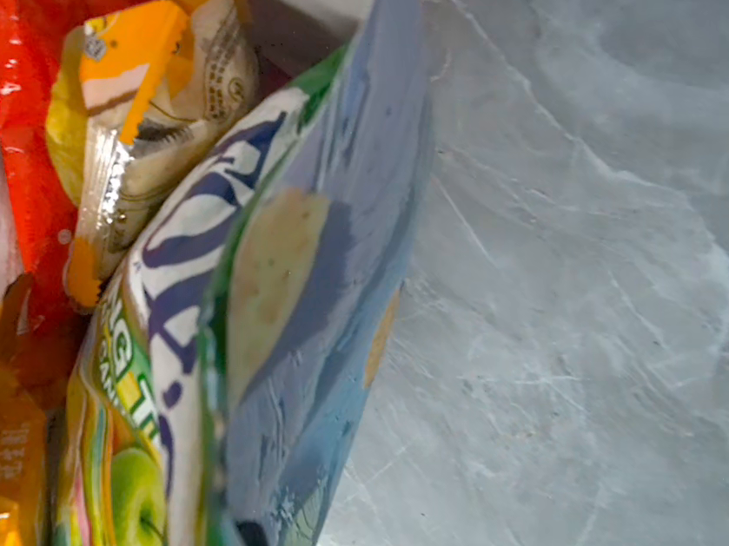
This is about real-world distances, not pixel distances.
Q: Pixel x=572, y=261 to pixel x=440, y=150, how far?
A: Best guess: 9.4 cm.
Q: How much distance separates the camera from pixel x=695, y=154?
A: 36.3 cm or so.
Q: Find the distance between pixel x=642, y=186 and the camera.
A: I'd say 36.5 cm.
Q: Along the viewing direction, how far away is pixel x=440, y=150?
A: Pixel x=440, y=150 sits about 37.7 cm away.
